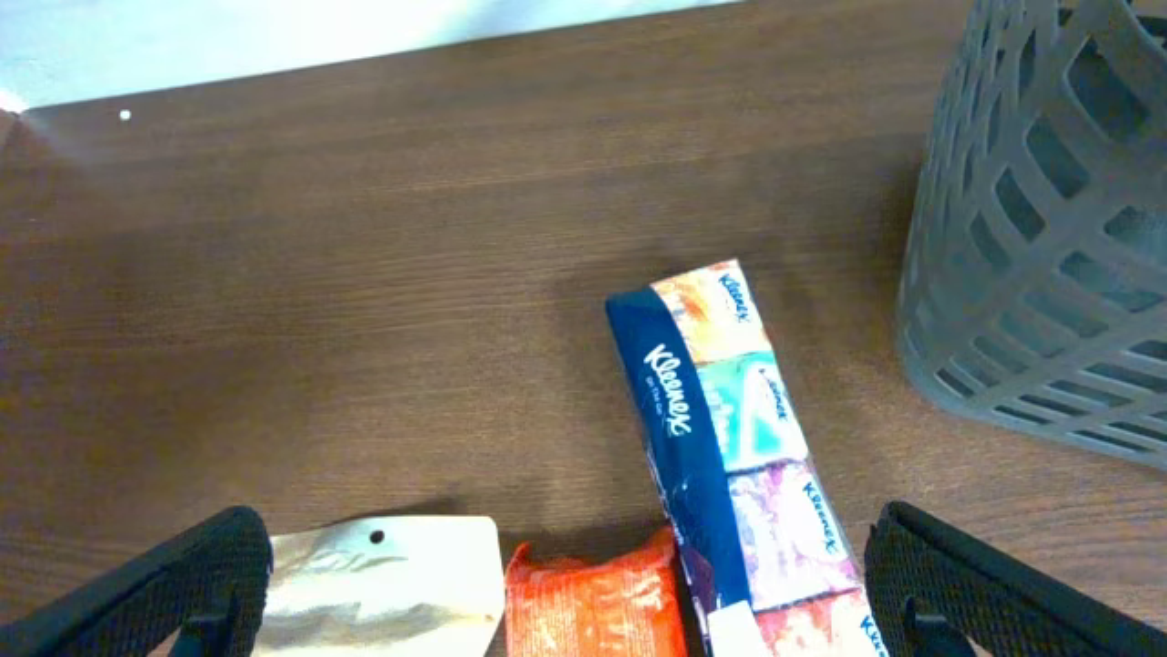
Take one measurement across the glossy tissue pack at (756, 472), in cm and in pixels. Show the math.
Physical span ≈ 6.8 cm
Endpoints: (663, 504), (808, 455)
Span in pixels = √((808 - 663)² + (504 - 455)²) = 153 px
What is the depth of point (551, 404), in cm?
34.5
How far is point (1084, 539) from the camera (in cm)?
28.1
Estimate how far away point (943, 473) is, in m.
0.301
